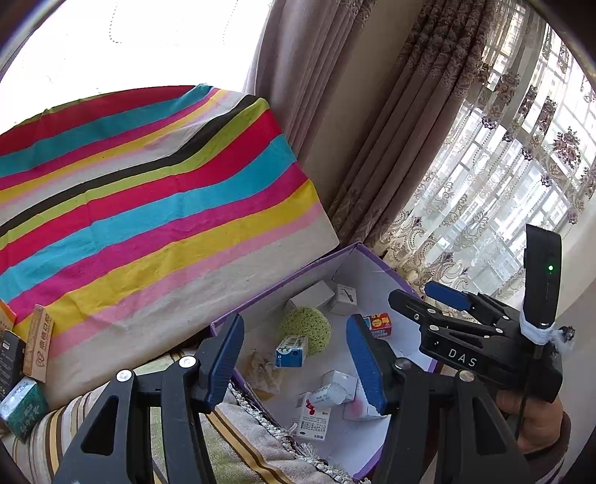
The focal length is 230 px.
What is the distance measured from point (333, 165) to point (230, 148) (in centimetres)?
60.9

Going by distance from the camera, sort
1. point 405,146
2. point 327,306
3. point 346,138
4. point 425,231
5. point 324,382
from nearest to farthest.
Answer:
point 324,382 → point 327,306 → point 405,146 → point 346,138 → point 425,231

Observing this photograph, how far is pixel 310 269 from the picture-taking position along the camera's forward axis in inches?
12.93

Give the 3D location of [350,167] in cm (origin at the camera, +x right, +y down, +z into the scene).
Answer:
(25.1, -36.1, 105.1)

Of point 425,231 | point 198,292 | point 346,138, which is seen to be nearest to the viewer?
point 198,292

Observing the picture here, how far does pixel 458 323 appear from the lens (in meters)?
0.124

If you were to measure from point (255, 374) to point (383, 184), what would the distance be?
839 millimetres

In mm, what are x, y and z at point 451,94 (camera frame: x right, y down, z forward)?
(550, -541, 559)

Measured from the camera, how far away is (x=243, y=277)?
273 mm

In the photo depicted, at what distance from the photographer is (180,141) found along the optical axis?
429 mm

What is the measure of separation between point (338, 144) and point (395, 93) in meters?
0.332

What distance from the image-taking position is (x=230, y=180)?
408 millimetres

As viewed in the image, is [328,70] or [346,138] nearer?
[328,70]

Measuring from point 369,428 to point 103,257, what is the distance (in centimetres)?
42.4

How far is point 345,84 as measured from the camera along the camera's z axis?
60.2 centimetres

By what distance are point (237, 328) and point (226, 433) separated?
8.3 cm

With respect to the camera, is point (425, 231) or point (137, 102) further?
point (425, 231)

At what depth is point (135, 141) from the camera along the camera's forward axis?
41.5 centimetres

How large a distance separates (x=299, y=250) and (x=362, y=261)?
0.427ft

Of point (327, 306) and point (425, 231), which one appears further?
point (425, 231)

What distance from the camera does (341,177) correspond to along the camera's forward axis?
1076 millimetres

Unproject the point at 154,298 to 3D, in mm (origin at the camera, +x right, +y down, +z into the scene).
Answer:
(-155, 59, 209)

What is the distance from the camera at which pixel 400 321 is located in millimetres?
377
